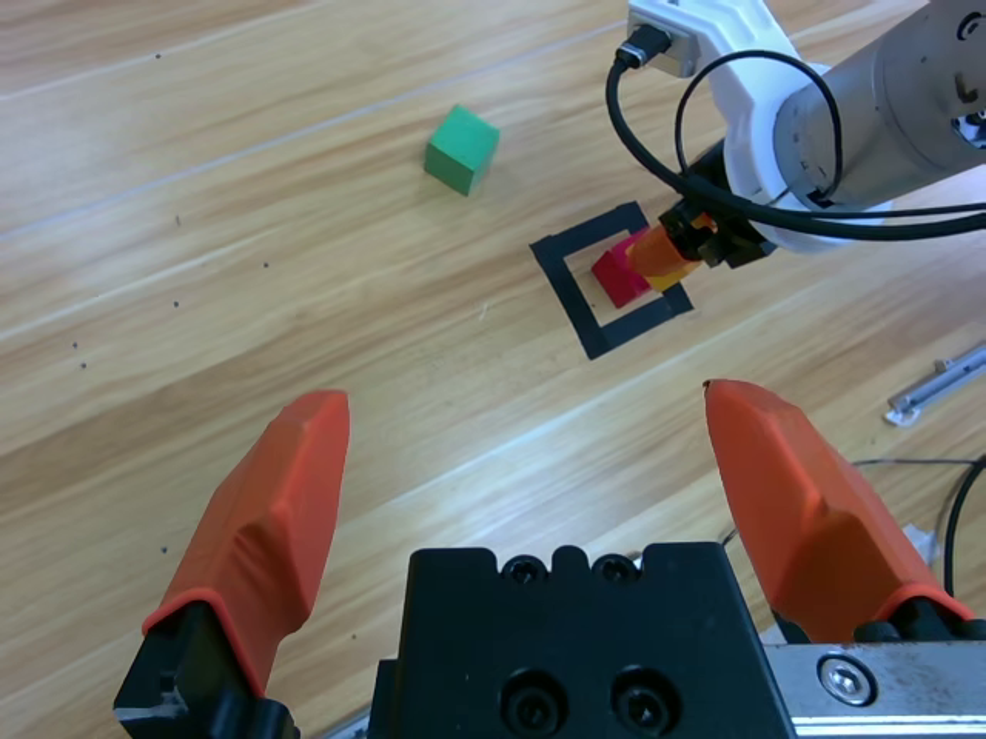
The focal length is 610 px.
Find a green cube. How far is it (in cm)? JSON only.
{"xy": [464, 145], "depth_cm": 44.1}
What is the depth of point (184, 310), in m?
0.425
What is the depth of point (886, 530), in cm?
8.9
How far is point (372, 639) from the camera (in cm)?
40.4
